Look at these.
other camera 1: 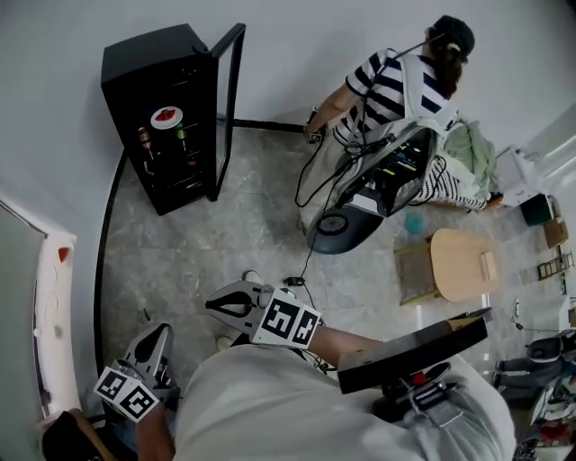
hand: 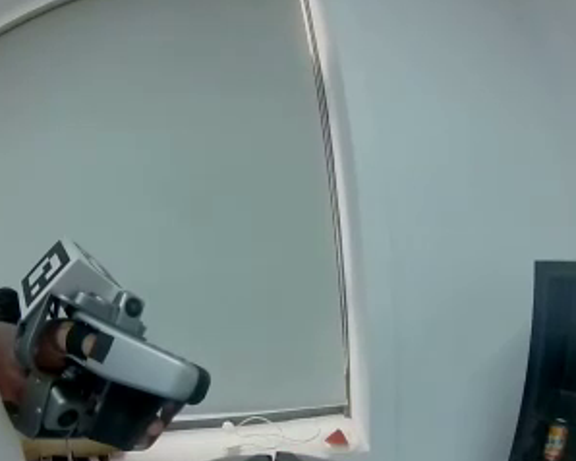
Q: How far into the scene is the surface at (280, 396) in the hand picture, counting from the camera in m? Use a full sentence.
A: The photo places the surface at (280, 396) in the hand picture at a depth of 1.045m.
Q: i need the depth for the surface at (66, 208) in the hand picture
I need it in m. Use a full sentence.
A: The depth of the surface at (66, 208) in the hand picture is 1.035m.
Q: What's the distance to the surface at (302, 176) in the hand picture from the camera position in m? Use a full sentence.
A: The surface at (302, 176) in the hand picture is at a depth of 1.123m.
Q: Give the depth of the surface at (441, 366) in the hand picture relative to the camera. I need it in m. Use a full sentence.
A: Relative to the camera, the surface at (441, 366) in the hand picture sits at a depth of 0.923m.
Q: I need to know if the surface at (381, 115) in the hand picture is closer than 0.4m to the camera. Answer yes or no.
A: No.
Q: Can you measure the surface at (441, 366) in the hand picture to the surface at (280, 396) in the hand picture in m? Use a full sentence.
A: distance from the surface at (441, 366) in the hand picture to the surface at (280, 396) in the hand picture is roughly 0.645m
